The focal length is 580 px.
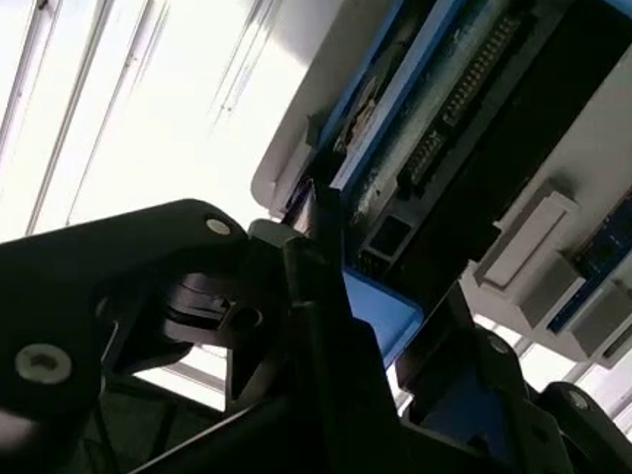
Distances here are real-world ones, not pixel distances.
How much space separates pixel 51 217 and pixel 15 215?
18mm

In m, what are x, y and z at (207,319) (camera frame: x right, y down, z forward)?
(-0.020, 0.015, 0.106)

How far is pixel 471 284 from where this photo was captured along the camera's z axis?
0.289 meters

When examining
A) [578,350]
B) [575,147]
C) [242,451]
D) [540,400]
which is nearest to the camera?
[242,451]

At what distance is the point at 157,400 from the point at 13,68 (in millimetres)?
1196

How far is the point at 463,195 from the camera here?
0.379ft

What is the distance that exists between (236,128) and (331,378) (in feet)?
0.675

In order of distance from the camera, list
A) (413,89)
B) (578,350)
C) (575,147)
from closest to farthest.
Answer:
(413,89) → (575,147) → (578,350)

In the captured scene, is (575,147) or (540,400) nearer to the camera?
(540,400)

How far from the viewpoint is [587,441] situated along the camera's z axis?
104 mm

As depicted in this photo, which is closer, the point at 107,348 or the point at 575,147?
the point at 107,348

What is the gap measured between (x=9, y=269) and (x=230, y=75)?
198mm

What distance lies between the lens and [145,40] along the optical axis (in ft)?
0.839

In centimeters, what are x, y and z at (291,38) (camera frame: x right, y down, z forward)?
(-1.0, -8.4, 25.3)

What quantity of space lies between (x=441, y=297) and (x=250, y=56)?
0.172m

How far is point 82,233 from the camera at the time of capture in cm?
9.1

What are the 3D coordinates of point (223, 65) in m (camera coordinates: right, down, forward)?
(-0.040, -0.074, 0.259)

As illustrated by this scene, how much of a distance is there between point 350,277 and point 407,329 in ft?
0.055

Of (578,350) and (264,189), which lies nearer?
(264,189)

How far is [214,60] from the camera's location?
0.258m

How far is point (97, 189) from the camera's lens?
0.934ft

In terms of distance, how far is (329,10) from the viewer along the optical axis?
248 millimetres

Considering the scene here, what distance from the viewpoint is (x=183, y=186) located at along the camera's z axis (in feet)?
0.929
